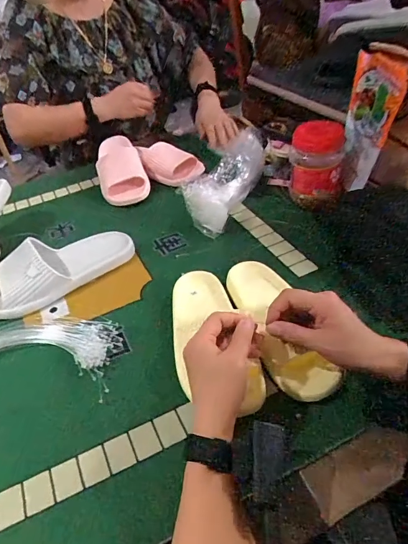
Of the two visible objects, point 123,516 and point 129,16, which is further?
point 129,16

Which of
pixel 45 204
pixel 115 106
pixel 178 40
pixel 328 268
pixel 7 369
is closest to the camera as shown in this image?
pixel 7 369

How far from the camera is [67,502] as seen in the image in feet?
1.28

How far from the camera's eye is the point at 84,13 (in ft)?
3.54

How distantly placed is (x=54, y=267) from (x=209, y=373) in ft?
1.13

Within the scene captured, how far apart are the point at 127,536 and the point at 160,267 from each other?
40.9 centimetres

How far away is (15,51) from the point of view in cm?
89.0

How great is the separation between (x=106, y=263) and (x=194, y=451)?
368mm

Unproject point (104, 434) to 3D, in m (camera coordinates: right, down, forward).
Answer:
(-0.117, 0.193, 0.443)

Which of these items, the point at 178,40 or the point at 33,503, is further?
the point at 178,40

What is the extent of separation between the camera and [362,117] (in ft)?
2.35

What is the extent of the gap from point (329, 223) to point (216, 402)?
422 millimetres

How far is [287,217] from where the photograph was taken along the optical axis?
0.72 meters

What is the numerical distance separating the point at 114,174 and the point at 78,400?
535 millimetres

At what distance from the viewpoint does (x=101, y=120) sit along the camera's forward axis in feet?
3.24

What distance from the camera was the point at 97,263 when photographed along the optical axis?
2.184ft

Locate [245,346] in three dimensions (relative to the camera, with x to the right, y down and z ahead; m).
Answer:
(0.044, 0.080, 0.408)

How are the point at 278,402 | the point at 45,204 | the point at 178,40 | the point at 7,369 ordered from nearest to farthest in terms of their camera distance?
1. the point at 278,402
2. the point at 7,369
3. the point at 45,204
4. the point at 178,40

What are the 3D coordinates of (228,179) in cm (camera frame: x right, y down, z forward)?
(4.7, -17.9, 75.8)

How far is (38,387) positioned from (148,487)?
20.2 cm

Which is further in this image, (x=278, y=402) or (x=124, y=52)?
(x=124, y=52)

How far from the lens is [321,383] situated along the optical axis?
458 millimetres

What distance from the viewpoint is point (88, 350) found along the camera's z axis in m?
0.52
